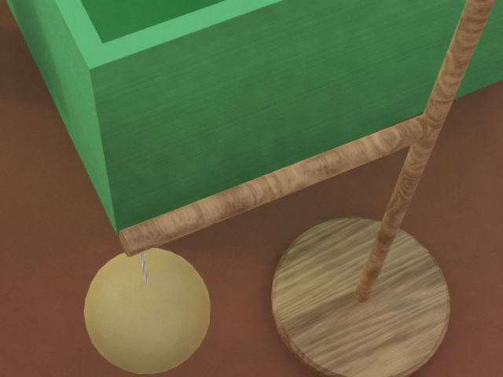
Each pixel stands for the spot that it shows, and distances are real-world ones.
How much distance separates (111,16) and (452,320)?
1.274ft

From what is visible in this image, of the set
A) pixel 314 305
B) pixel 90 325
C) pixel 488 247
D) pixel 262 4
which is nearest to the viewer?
pixel 90 325

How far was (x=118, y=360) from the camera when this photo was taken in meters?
0.48

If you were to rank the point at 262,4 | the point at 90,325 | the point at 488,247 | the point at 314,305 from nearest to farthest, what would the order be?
1. the point at 90,325
2. the point at 262,4
3. the point at 314,305
4. the point at 488,247

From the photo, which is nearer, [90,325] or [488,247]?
[90,325]

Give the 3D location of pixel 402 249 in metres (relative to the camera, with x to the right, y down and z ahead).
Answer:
(0.115, 0.046, 0.720)

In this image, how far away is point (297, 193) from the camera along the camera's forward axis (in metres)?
0.75

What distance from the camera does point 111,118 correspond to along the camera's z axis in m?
0.59

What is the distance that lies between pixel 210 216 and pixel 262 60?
0.664 ft

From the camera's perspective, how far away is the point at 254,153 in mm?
717

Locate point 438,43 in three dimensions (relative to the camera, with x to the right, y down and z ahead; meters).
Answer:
(0.139, -0.108, 0.706)

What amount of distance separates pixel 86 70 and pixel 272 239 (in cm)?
24.4

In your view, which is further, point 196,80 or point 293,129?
point 293,129

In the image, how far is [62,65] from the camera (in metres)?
0.64

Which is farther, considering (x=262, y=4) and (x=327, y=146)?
(x=327, y=146)

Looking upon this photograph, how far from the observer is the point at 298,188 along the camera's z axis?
0.46m

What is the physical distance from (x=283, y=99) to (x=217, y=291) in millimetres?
155

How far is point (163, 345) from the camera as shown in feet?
1.56

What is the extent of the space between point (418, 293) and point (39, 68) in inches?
14.19

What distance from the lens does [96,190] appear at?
0.74 metres

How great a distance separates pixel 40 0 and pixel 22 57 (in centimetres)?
19.5

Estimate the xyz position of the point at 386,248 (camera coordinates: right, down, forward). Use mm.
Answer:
(88, 39, 615)

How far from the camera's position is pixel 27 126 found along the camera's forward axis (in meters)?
0.77
